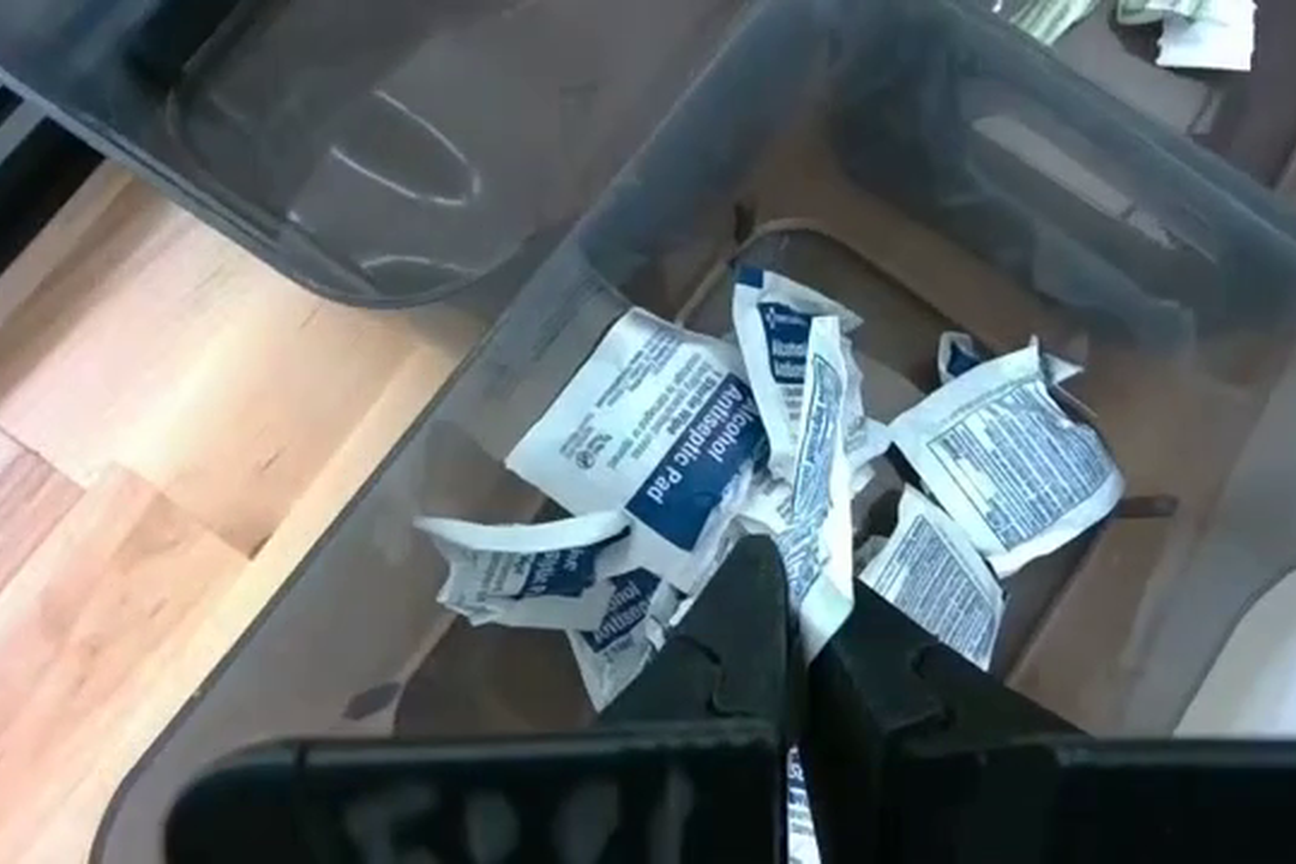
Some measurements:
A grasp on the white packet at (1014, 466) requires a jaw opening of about 3.6cm.
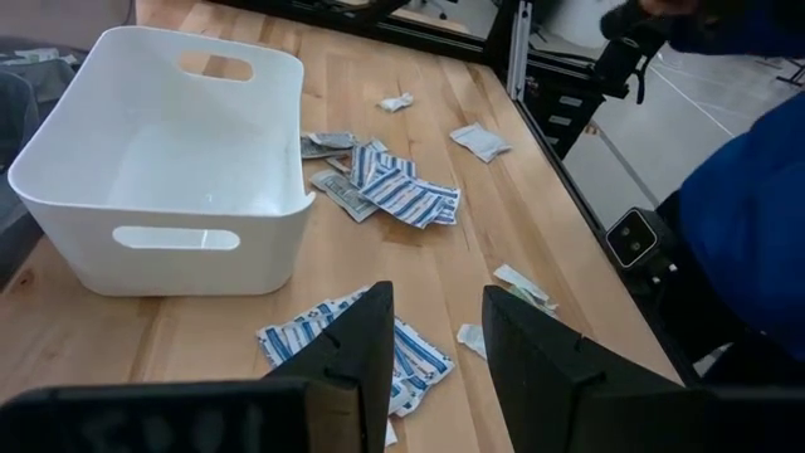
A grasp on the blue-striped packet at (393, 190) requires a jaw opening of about 6.4cm.
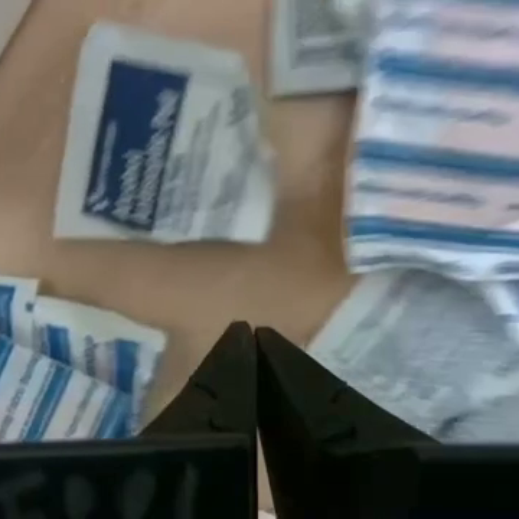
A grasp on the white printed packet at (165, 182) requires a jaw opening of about 4.6cm.
